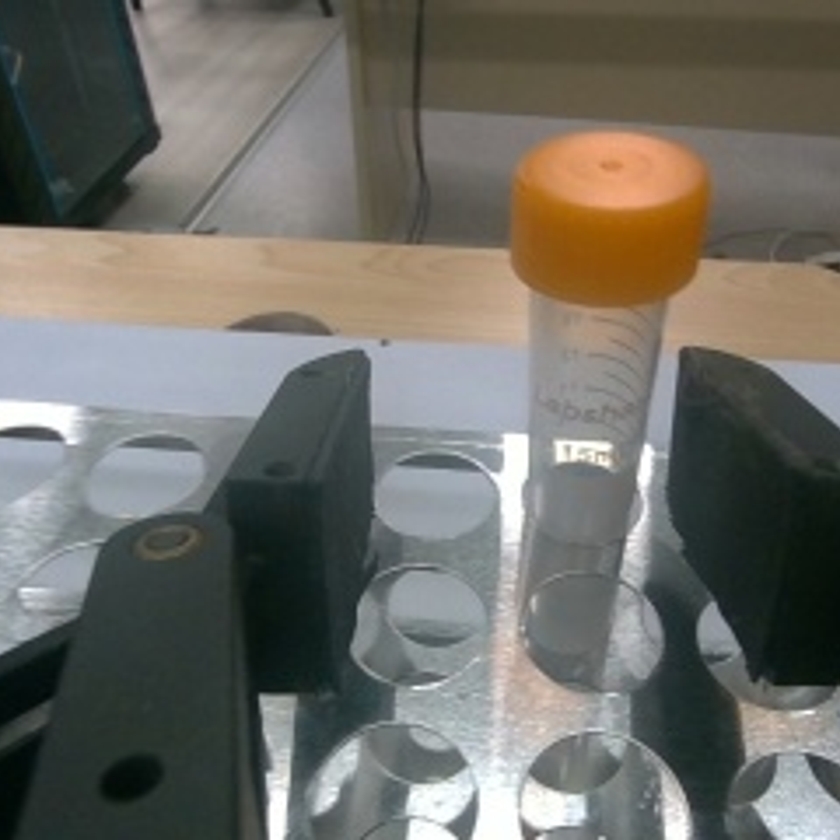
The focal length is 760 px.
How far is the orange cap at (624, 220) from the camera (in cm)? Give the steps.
Physical size ≈ 2.0 cm
Opposite edges: (512, 220), (705, 220)
Apparent size = 705 - 512 = 193 px
Depth = focal length · physical size / apparent size = 760 · 2.0 / 193 = 7.9 cm
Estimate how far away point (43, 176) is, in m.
1.41
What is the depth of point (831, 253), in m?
1.70
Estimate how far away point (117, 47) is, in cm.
165.7
